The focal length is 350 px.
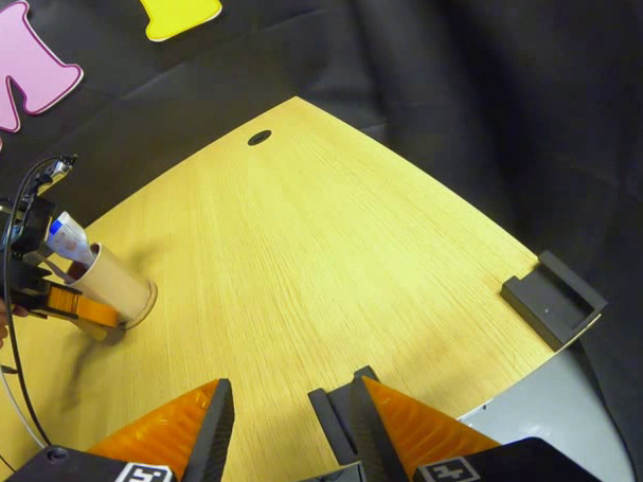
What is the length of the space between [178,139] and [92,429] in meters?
0.670

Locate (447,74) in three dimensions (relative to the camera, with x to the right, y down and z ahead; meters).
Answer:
(0.241, -0.342, 0.527)

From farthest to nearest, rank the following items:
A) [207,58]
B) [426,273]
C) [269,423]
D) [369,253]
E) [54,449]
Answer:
[207,58] > [369,253] > [426,273] > [269,423] > [54,449]

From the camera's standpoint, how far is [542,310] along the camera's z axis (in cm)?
18.1

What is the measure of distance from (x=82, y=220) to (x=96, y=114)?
320mm

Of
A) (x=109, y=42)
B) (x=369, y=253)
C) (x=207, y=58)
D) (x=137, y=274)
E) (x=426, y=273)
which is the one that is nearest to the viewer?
(x=426, y=273)

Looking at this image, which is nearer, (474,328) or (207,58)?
(474,328)

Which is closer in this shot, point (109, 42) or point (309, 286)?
point (309, 286)

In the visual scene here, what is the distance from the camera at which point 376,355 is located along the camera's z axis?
8.98 inches

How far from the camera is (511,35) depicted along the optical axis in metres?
0.353

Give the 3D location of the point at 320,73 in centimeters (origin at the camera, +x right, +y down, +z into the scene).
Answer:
(0.8, -44.2, 70.7)

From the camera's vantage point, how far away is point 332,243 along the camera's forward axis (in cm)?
33.4

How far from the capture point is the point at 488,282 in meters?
0.229

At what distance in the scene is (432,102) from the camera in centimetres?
59.4

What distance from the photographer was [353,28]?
0.594m

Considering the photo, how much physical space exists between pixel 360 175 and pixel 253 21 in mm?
499

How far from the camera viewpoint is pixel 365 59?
0.644 m

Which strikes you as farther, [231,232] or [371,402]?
[231,232]

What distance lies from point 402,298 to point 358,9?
645mm

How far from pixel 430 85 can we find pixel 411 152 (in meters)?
0.190

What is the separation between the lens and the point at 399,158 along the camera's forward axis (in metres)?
0.382

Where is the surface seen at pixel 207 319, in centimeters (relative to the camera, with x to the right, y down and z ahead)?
(-11.7, 9.3, 33.0)

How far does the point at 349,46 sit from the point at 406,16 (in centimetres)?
18.4
